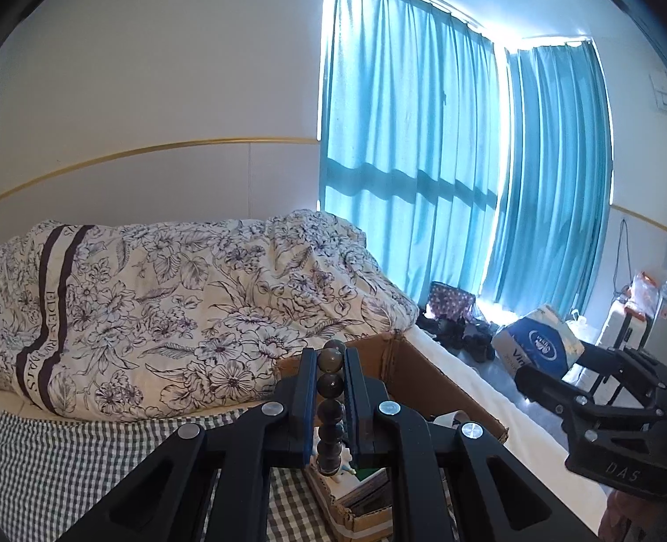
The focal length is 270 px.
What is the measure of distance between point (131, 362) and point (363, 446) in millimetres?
585

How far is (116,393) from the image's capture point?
0.366 metres

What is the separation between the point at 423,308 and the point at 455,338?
367 mm

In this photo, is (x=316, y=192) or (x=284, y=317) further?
(x=316, y=192)

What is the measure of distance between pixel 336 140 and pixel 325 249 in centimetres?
81.2

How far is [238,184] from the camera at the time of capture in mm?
1117

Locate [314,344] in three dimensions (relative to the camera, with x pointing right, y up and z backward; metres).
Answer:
(-0.037, -0.148, -0.531)

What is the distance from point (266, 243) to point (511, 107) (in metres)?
2.208

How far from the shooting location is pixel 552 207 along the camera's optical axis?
4.955 feet

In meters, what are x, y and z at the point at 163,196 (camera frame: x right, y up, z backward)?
(-0.734, 0.336, -0.989)

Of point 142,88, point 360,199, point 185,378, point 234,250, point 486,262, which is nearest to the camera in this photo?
point 185,378

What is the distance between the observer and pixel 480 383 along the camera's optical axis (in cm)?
52.1

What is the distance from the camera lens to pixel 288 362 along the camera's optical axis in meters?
0.390

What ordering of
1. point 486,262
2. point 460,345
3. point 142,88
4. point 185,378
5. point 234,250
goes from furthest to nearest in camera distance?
point 486,262
point 460,345
point 142,88
point 234,250
point 185,378

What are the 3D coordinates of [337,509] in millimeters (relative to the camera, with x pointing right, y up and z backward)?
(5, -221, -181)

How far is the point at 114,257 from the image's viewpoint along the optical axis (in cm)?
60.5

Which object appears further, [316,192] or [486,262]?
[486,262]

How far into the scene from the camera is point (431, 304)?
192.9cm

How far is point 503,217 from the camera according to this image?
6.216 feet

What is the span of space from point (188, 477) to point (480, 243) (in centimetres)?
227.2

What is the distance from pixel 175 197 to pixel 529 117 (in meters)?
2.439

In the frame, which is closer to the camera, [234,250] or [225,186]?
[234,250]

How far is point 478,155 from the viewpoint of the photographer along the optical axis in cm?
165.4
